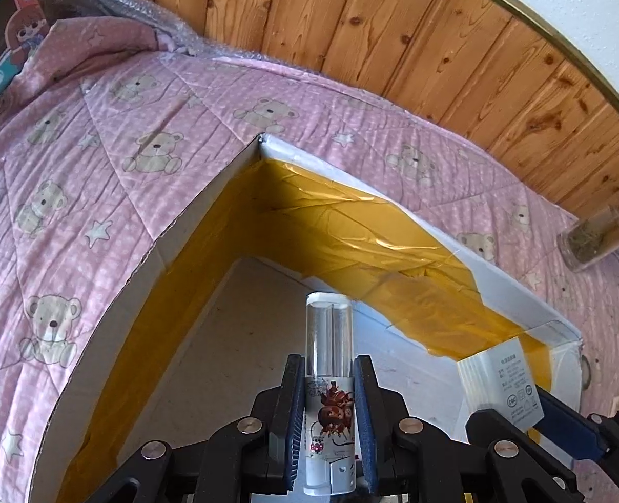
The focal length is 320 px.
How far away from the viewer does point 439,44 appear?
313 millimetres

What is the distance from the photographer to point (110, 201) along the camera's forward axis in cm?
23.7

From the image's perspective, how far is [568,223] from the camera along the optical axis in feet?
1.368

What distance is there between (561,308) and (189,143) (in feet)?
1.585

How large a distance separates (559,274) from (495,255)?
0.476 ft

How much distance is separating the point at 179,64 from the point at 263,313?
35.4 centimetres

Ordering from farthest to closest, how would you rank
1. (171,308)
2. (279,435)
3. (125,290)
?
(171,308) > (125,290) > (279,435)

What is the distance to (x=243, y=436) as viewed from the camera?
0.236 feet

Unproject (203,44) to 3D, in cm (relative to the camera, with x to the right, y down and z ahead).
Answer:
(-15.3, -29.8, 36.4)

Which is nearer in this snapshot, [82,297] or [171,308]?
[171,308]

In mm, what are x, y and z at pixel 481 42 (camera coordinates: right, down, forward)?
(207, -269, 287)

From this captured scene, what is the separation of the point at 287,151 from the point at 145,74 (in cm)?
33.3

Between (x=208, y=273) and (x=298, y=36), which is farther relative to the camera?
(x=298, y=36)

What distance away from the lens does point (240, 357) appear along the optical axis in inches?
8.03

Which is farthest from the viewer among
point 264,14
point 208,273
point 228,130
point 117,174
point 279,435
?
point 264,14

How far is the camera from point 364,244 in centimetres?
16.9

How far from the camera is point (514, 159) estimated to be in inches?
16.22

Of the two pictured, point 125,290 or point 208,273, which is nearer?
point 125,290

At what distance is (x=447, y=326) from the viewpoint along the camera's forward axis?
0.650 ft

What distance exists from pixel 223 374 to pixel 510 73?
46.6 cm

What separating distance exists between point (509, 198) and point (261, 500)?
17.84 inches

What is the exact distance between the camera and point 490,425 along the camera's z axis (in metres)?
0.095

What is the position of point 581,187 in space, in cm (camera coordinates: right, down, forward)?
(46.8, -12.7, 39.2)
